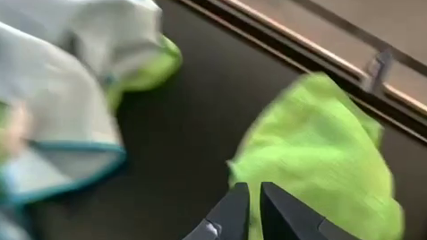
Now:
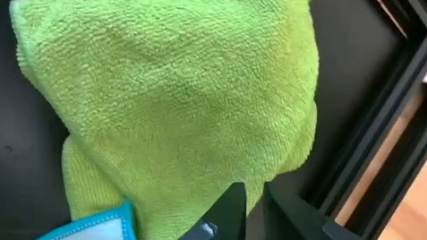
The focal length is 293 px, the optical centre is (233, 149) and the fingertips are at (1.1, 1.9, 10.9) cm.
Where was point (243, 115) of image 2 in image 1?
[351, 201]
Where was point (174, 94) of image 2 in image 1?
[314, 193]
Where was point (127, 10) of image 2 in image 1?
[286, 158]
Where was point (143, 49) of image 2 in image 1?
[296, 174]
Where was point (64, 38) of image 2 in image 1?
[258, 173]
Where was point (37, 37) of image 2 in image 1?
[246, 174]
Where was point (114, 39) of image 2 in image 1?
[281, 171]
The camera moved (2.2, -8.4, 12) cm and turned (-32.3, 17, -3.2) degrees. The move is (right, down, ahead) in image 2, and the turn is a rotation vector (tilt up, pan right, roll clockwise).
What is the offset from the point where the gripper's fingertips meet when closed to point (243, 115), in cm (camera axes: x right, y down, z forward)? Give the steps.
Same point in image 1: (351, 201)
Lens distortion: small
With the camera's turn undone = (351, 201) rotated by (32.3, -17, 3.2) degrees = (262, 35)
Disparity in y = 35 − 115 = -80 px
Pixels from centre = 35 − 149 = -114 px
Depth = (focal length × move down − pixels from centre × move ahead) / disparity = (293 × (-8.4) − (-114) × 12) / (-80) = (-2461.2 − (-1368)) / (-80) = -1093.2 / (-80) = 13.7 cm
Right of the camera = (x − centre x) × depth / focal length = (243 − 233) × 13.7 / 293 = 0.5 cm
Down from the camera = (y − centre y) × depth / focal length = (115 − 149) × 13.7 / 293 = -1.6 cm
Offset = (right, down, depth) − fingertips = (0.5, -1.6, 13.7) − (1.1, 1.9, 10.9) = (-0.6, -3.5, 2.8) cm
If I closed now, would that point be between the fingertips? no
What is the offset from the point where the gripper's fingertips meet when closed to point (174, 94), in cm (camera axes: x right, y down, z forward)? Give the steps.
Same point in image 1: (314, 193)
Lens distortion: small
With the camera's turn undone = (314, 193) rotated by (32.3, -17, 3.2) degrees = (228, 23)
Disparity in y = 23 − 94 = -71 px
Pixels from centre = 23 − 149 = -126 px
Depth = (focal length × move down − pixels from centre × move ahead) / disparity = (293 × (-8.4) − (-126) × 12) / (-71) = (-2461.2 − (-1512)) / (-71) = -949.2 / (-71) = 13.4 cm
Right of the camera = (x − centre x) × depth / focal length = (174 − 233) × 13.4 / 293 = -2.7 cm
Down from the camera = (y − centre y) × depth / focal length = (94 − 149) × 13.4 / 293 = -2.5 cm
Offset = (right, down, depth) − fingertips = (-2.7, -2.5, 13.4) − (1.1, 1.9, 10.9) = (-3.8, -4.4, 2.5) cm
If I closed now, would that point be between the fingertips? no
